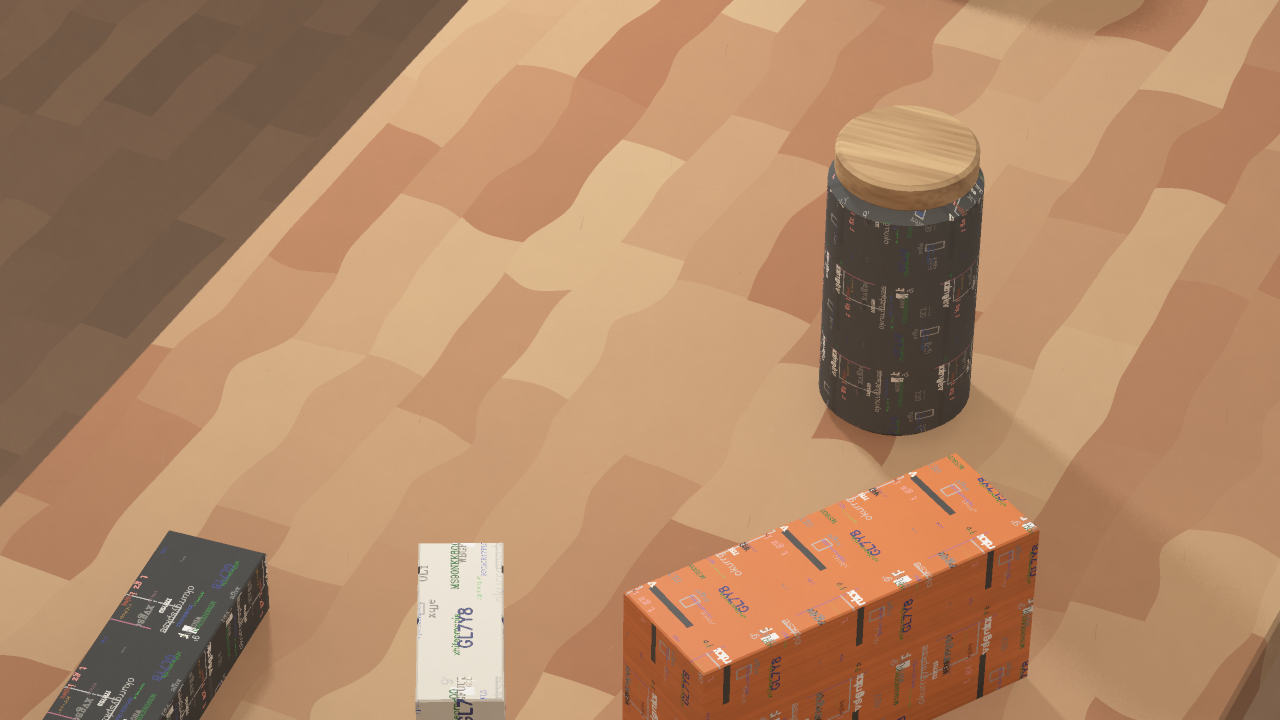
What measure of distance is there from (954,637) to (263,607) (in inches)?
12.69

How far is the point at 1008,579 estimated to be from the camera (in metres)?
1.999

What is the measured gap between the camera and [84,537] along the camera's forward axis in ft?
6.949

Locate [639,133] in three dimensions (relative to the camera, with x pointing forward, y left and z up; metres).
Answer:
(2.378, 0.000, 0.120)

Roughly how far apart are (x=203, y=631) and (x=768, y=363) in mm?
356

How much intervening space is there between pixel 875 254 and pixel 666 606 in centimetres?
24.6

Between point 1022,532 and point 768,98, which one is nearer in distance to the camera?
point 1022,532

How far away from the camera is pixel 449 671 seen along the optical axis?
1.787 meters

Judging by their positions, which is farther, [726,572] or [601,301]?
[601,301]

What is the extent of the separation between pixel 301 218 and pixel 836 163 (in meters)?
0.338

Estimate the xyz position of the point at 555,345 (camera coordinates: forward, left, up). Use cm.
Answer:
(223.6, 4.2, 0.7)

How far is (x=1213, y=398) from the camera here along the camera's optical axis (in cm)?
220.8

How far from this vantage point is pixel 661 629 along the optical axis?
6.355ft

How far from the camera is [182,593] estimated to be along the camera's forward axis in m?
2.035

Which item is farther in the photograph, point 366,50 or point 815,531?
point 366,50

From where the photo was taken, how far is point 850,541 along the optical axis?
1.983 metres

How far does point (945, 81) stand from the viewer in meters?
2.419
